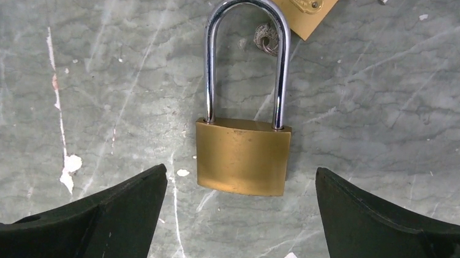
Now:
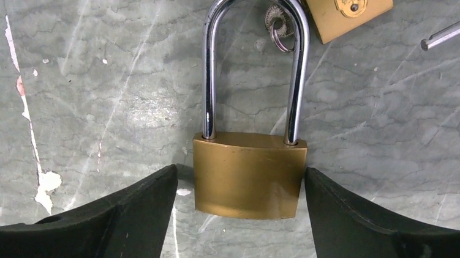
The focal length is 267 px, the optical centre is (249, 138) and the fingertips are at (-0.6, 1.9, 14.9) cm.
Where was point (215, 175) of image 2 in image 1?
[213, 153]
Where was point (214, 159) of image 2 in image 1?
[212, 139]
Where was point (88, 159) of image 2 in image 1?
[104, 143]
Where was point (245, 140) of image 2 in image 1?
[236, 124]
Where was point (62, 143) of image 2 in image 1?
[84, 130]
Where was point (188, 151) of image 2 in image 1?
[186, 135]
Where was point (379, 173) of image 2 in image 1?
[352, 154]
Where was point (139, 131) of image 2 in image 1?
[147, 118]
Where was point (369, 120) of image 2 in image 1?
[338, 105]
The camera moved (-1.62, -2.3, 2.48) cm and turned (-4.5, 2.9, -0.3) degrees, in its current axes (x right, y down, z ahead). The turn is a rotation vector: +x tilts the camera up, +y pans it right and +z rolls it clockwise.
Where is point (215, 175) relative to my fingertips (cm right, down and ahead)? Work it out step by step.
Match in image 1: (213, 153)
Lens distortion: small
Without the rotation = (213, 153) rotated by (4.5, -2.9, 0.3) degrees = (199, 132)
Shift in y = 132 − 175 = -43 px
Pixels from centre = 132 − 138 = -6 px
Depth = (focal length × move down − pixels from centre × move ahead) / shift = (267 × (-2.3) − (-6) × 2.48) / (-43) = (-614.1 − (-14.88)) / (-43) = -599.22 / (-43) = 13.9 cm
Right of the camera = (x − centre x) × depth / focal length = (215 − 249) × 13.9 / 267 = -1.8 cm
Down from the camera = (y − centre y) × depth / focal length = (175 − 138) × 13.9 / 267 = 1.9 cm
From the fingertips = (right, down, depth) − fingertips = (-1.8, 1.9, 13.9) − (-0.6, 1.9, 14.9) = (-1.2, 0.0, -1.0) cm
If I closed now, would that point be between the fingertips? yes
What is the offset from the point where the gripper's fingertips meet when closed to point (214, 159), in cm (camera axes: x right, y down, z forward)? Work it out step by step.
Match in image 1: (212, 139)
Lens distortion: small
Without the rotation = (212, 139) rotated by (4.5, -2.9, 0.3) degrees = (198, 118)
Shift in y = 118 − 159 = -41 px
Pixels from centre = 118 − 138 = -20 px
Depth = (focal length × move down − pixels from centre × move ahead) / shift = (267 × (-2.3) − (-20) × 2.48) / (-41) = (-614.1 − (-49.6)) / (-41) = -564.5 / (-41) = 13.8 cm
Right of the camera = (x − centre x) × depth / focal length = (214 − 249) × 13.8 / 267 = -1.8 cm
Down from the camera = (y − centre y) × depth / focal length = (159 − 138) × 13.8 / 267 = 1.1 cm
From the fingertips = (right, down, depth) − fingertips = (-1.8, 1.1, 13.8) − (-0.6, 1.9, 14.9) = (-1.2, -0.8, -1.1) cm
If I closed now, would that point be between the fingertips? maybe
